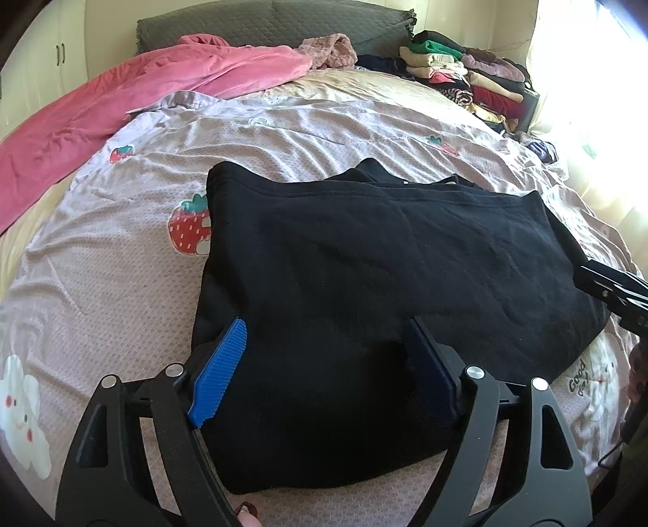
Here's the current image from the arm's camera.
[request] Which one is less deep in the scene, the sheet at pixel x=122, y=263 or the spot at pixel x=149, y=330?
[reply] spot at pixel x=149, y=330
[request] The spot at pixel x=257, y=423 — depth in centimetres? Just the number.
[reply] 9
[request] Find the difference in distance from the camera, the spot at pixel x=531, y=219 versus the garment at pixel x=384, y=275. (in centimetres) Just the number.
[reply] 9
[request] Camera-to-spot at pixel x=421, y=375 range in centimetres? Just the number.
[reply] 9
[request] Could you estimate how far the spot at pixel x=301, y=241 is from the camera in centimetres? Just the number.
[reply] 16
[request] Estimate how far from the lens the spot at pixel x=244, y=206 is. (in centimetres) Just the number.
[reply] 17
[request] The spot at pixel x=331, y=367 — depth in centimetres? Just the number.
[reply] 11
